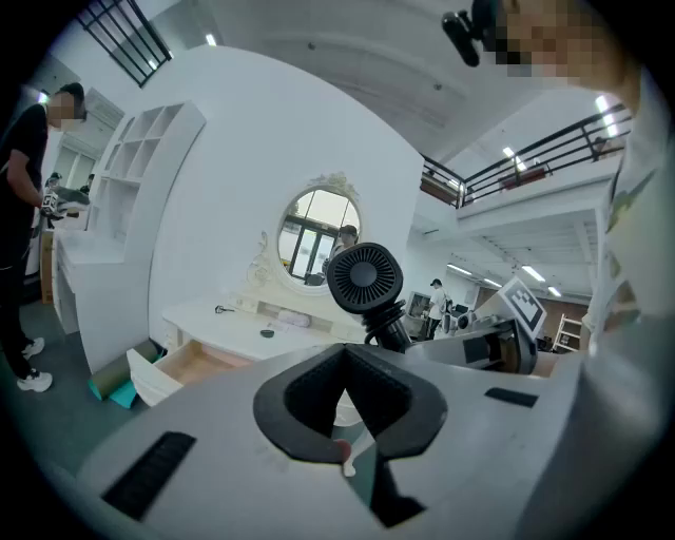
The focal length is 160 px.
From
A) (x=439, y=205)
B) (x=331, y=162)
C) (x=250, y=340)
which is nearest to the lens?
(x=250, y=340)

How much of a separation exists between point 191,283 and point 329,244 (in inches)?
36.70

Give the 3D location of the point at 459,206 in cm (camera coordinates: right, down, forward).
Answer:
(261.7, -136.1, 287.5)

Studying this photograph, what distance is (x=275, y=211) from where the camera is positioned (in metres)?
0.819

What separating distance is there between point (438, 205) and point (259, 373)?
11.926 feet

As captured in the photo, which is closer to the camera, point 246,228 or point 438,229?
point 246,228

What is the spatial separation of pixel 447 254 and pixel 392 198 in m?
4.220

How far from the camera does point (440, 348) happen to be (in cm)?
11.2

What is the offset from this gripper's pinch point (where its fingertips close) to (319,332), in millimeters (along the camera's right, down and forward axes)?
(-110, 265, 635)

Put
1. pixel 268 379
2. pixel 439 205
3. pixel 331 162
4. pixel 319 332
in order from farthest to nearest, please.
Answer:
pixel 439 205, pixel 331 162, pixel 319 332, pixel 268 379

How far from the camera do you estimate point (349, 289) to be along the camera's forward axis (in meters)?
0.138

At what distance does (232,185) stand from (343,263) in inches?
41.53

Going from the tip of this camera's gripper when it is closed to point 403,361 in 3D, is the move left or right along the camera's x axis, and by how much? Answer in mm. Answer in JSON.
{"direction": "right", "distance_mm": 29}

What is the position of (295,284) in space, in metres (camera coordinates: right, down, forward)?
(-0.243, 0.089, 0.858)

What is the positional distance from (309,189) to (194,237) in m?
0.795

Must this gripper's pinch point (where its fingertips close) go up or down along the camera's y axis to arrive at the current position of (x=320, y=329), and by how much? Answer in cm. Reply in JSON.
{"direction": "down", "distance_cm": 26.1}

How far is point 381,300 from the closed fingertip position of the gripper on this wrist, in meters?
0.043

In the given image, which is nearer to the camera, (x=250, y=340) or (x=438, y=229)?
(x=250, y=340)

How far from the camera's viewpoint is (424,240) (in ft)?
12.637

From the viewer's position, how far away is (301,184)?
2.691 feet

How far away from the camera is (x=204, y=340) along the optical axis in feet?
1.333

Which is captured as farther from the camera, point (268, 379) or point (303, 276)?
point (303, 276)

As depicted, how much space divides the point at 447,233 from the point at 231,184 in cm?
375.0

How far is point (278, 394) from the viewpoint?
0.054 metres

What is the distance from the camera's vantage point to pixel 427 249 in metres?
3.901

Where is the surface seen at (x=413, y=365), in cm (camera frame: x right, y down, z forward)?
(4.1, 5.4, 7.6)

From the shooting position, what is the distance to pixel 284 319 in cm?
74.7
